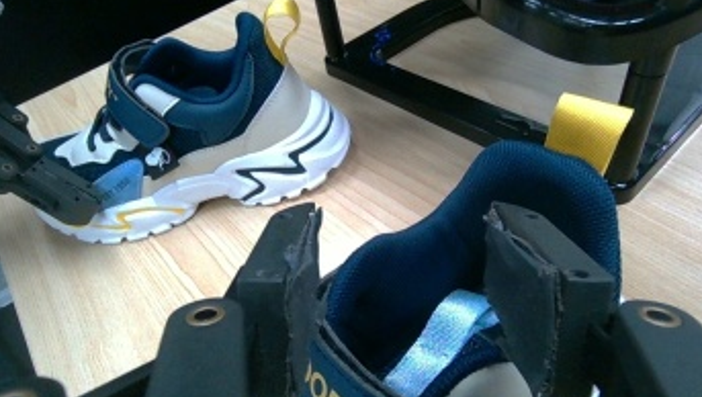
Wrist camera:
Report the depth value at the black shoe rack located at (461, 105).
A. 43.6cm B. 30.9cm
B
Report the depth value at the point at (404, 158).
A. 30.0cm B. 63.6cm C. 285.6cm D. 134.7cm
A
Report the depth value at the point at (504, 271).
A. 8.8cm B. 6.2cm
A
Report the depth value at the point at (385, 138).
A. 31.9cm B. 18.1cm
A
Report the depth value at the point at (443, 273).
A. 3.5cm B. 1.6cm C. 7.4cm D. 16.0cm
D
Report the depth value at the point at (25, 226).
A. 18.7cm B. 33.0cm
B
